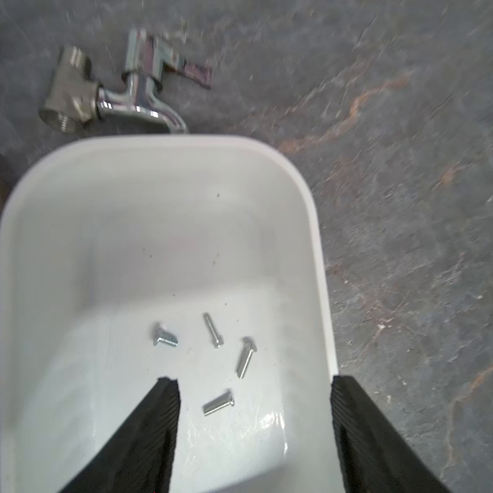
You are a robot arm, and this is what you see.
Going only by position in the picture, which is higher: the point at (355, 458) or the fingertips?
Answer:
The fingertips.
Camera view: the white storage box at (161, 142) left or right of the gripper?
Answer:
Left.
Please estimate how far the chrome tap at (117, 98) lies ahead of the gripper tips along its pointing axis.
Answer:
15.3 cm.
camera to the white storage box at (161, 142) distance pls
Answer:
15.2 cm.
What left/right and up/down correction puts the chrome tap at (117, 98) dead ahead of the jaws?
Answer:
9.4 cm to the left, 8.3 cm up.
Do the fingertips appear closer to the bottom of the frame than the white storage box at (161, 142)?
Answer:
Yes.
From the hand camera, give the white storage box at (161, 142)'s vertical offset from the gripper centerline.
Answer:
6.4 cm up.
